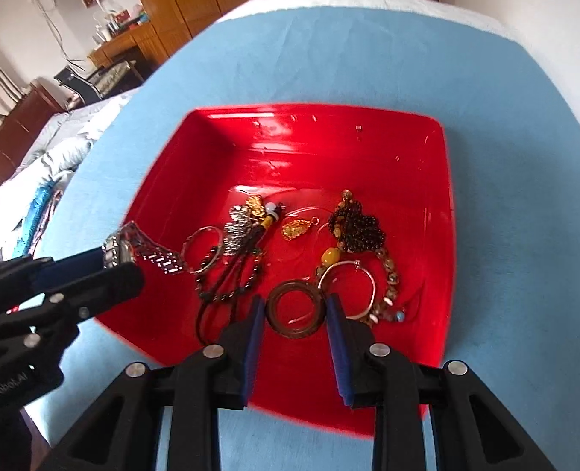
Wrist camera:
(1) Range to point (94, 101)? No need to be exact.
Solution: 154cm.
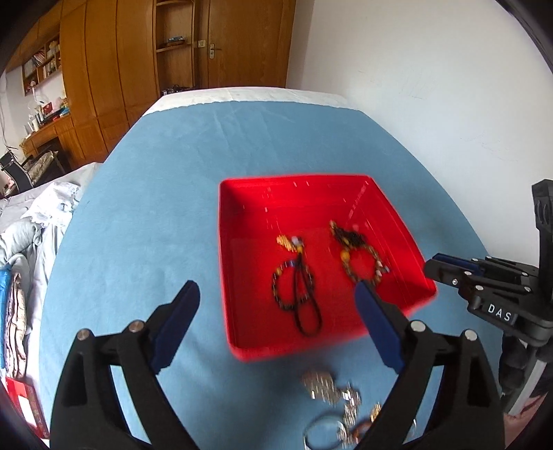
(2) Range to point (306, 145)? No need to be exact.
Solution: 51cm.
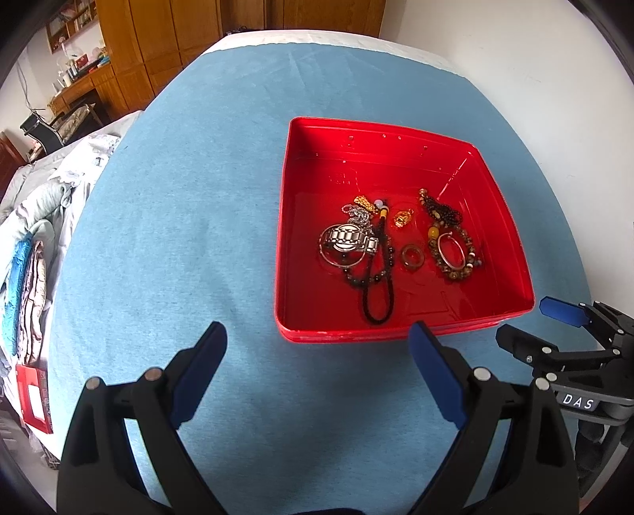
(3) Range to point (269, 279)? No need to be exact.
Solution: 23cm.
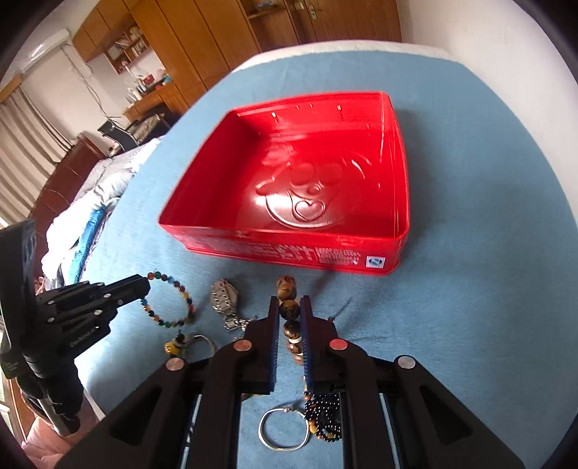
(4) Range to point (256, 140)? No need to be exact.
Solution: 35cm.
